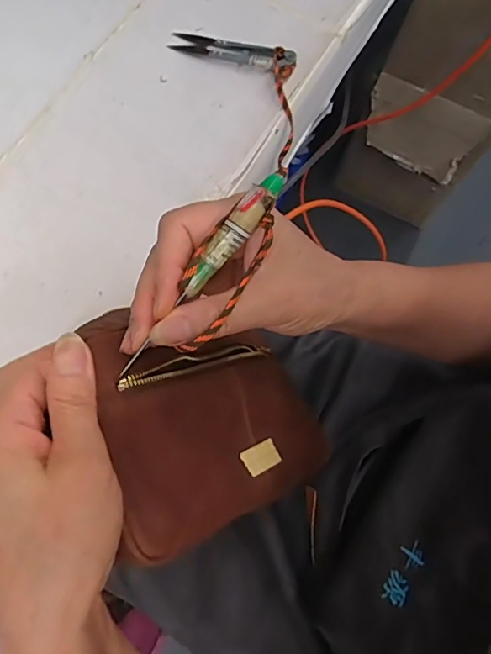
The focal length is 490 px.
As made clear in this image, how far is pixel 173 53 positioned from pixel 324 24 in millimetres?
131

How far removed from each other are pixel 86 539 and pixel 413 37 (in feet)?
3.007

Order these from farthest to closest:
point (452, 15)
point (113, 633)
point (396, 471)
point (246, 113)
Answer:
point (452, 15), point (246, 113), point (396, 471), point (113, 633)

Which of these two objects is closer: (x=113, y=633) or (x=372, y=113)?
(x=113, y=633)

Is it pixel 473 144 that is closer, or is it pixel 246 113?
pixel 246 113

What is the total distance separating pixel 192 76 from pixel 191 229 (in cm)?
22.6

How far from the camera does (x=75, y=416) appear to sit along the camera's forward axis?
21.2 centimetres

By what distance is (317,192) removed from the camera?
1.263 m

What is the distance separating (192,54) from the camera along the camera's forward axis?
39.8cm

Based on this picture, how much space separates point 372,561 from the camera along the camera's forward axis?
31.9 centimetres

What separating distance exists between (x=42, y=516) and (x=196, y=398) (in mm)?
103

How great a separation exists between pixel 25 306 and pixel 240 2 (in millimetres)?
303

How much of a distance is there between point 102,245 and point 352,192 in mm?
1026

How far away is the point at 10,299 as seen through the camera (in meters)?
0.328

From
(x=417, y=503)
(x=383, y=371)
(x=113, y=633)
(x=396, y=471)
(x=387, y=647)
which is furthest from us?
(x=383, y=371)

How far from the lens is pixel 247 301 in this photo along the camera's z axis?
23.3 cm

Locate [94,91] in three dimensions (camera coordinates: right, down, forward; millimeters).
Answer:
(-119, -187, 390)

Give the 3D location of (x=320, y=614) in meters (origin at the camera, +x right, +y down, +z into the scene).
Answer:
(0.052, 0.199, 0.340)

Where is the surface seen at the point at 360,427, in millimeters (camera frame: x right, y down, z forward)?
(105, 92, 448)

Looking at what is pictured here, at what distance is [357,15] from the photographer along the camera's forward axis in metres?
0.426

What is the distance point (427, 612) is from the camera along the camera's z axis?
26.4cm

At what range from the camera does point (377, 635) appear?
0.919 feet

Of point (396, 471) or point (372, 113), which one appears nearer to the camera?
point (396, 471)
